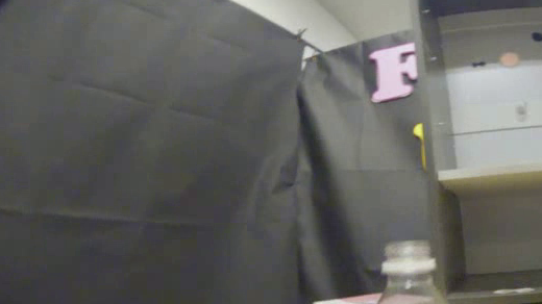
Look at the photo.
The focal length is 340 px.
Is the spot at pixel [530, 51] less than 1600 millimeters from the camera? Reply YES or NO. YES
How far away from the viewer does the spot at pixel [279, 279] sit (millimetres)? 1111 millimeters
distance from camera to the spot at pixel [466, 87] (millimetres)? 756 millimeters
